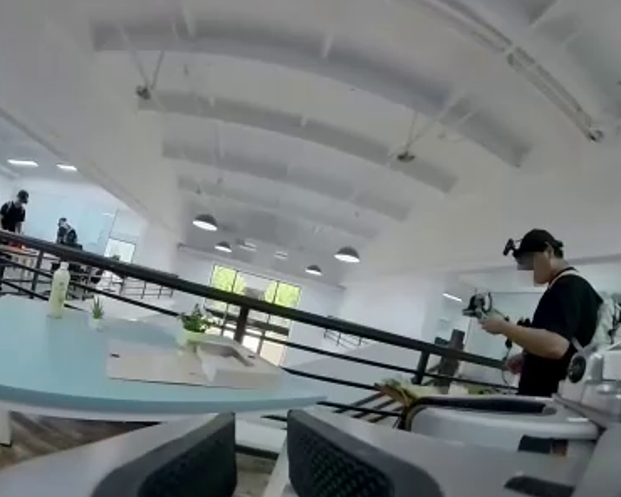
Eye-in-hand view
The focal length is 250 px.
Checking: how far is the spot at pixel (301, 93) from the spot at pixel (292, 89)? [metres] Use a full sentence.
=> Taking depth into account, the spot at pixel (301, 93) and the spot at pixel (292, 89) are 0.12 m apart.
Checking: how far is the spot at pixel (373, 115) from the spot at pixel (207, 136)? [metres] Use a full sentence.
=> Taking depth into account, the spot at pixel (373, 115) and the spot at pixel (207, 136) are 3.06 m apart.
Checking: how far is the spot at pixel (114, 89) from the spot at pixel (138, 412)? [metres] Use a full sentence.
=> Taking depth into account, the spot at pixel (114, 89) and the spot at pixel (138, 412) are 4.77 m apart.
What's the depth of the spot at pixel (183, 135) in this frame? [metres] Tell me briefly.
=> The spot at pixel (183, 135) sits 4.60 m from the camera.
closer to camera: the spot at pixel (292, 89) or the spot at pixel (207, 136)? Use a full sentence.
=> Looking at the spot at pixel (292, 89) and the spot at pixel (207, 136), what sits nearer the lens is the spot at pixel (292, 89).
